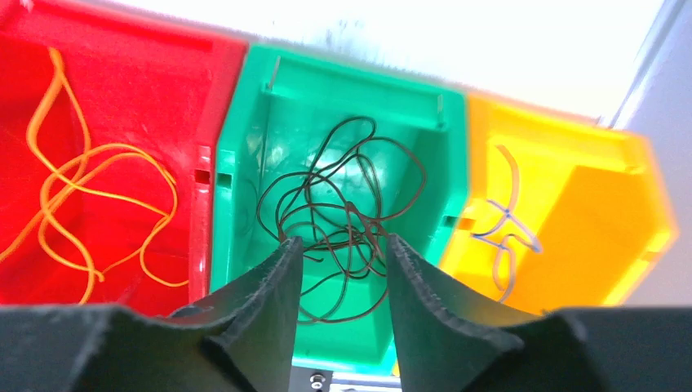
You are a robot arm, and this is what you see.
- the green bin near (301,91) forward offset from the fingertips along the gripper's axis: 0.075 metres
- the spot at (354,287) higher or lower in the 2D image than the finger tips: lower
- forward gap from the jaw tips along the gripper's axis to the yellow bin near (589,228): 0.051 metres
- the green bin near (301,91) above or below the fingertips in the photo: above
